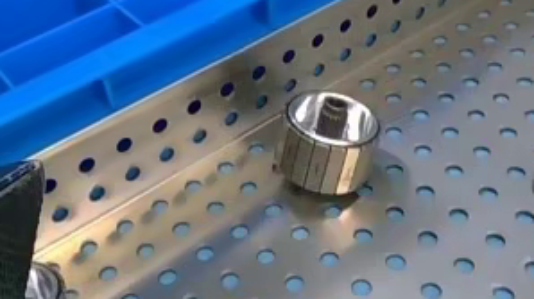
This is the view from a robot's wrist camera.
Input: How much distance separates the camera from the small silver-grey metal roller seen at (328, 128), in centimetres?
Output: 25.3 centimetres.
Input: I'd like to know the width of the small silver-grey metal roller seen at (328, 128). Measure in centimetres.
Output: 3.1 centimetres.
